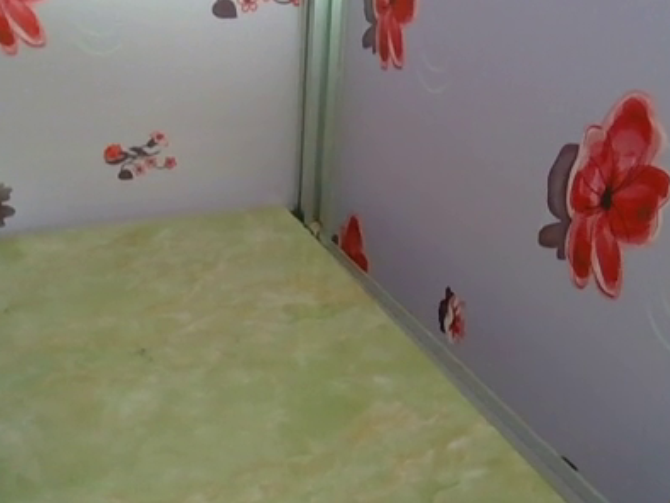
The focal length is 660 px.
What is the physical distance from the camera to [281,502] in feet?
1.122

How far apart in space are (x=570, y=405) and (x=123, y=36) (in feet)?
1.576

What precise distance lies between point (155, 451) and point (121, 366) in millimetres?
87

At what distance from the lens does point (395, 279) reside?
0.633 m

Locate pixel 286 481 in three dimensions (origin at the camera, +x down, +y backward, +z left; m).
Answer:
(0.126, -0.355, 0.026)

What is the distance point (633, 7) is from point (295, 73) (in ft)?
1.229

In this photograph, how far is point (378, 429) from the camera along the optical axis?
398mm

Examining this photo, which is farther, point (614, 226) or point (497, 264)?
point (497, 264)

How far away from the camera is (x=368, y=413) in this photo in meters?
0.411

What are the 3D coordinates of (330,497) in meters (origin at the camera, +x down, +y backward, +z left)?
(0.131, -0.348, 0.002)

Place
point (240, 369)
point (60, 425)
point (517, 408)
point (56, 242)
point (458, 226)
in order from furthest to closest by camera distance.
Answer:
1. point (56, 242)
2. point (458, 226)
3. point (517, 408)
4. point (240, 369)
5. point (60, 425)

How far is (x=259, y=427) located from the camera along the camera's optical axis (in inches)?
15.45

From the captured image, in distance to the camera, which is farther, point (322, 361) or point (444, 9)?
point (444, 9)

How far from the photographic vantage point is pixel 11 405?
394 mm

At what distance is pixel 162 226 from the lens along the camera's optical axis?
63.3cm

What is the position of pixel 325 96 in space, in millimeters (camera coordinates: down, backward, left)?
(-156, -674, 10)

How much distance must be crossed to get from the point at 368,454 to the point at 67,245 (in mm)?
355

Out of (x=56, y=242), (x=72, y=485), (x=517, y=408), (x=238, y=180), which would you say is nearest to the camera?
(x=72, y=485)

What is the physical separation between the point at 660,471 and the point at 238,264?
0.354 metres

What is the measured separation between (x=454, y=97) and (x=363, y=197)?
0.584ft

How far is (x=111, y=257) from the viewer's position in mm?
573

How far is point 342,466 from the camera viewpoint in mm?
368

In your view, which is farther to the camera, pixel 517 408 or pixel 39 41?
pixel 39 41
